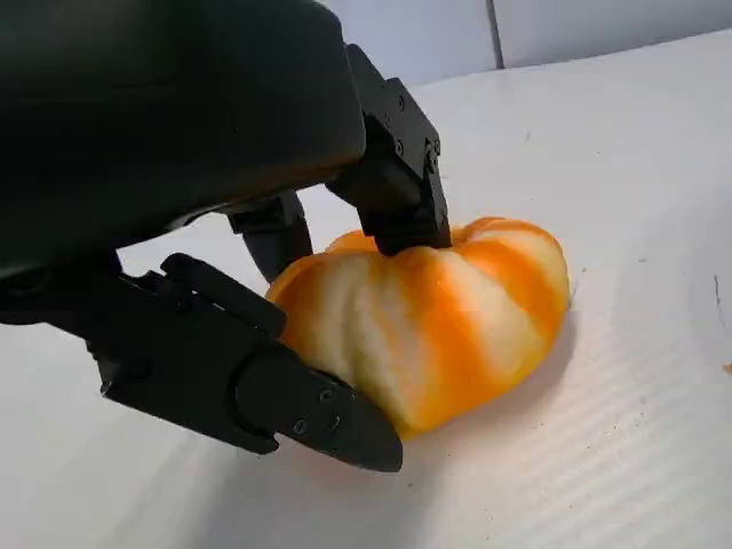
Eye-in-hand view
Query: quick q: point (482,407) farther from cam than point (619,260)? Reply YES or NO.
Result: NO.
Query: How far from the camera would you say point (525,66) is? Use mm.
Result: 427 millimeters.
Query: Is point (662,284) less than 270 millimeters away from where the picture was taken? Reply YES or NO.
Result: YES.
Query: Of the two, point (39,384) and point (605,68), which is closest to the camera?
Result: Point (39,384).
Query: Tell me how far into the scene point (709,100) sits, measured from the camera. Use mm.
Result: 274 millimeters.
